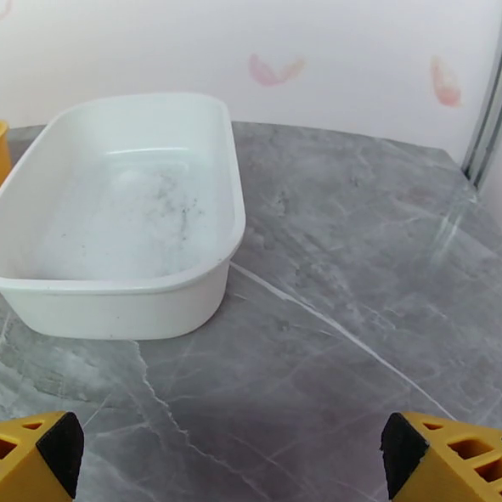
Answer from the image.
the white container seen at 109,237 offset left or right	94 mm left
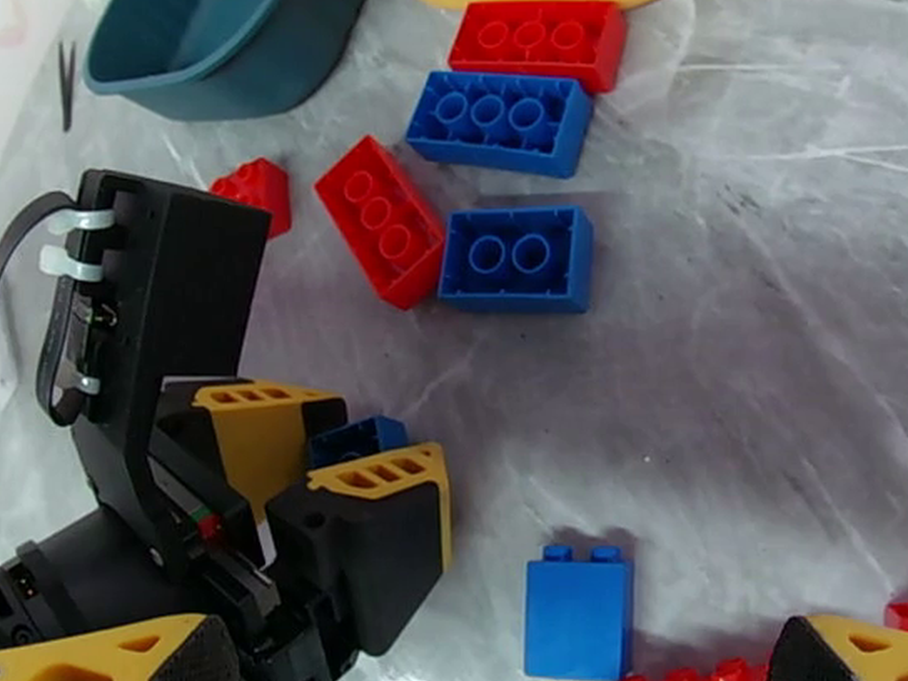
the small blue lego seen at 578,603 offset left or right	23 mm right
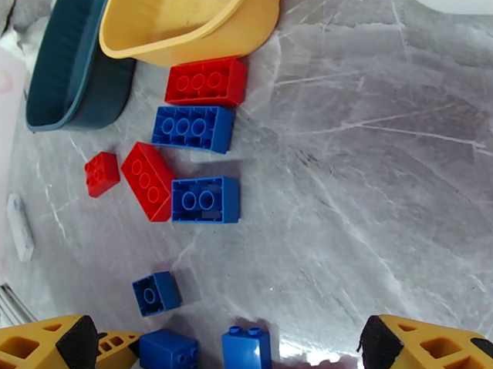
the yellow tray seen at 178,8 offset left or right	51 mm left
